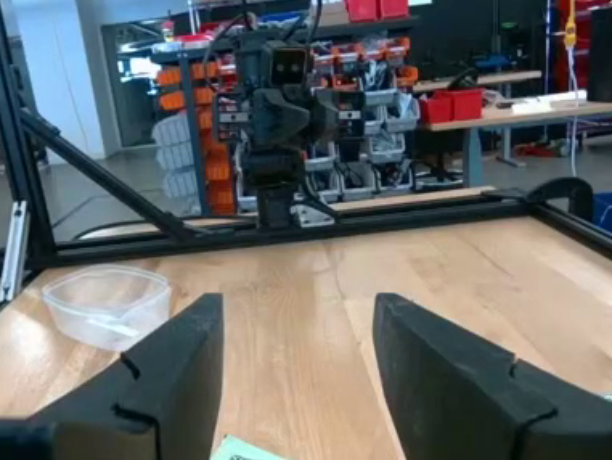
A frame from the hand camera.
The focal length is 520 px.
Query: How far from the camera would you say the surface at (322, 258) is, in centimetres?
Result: Roughly 69.2 centimetres.
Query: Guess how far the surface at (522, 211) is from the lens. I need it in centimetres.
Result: Roughly 78.5 centimetres.
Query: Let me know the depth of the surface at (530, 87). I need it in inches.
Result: Roughly 155.2 inches.
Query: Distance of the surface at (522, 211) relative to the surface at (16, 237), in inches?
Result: Roughly 28.4 inches.
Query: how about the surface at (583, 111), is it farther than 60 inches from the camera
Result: Yep.
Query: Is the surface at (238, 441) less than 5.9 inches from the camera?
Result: Nope.
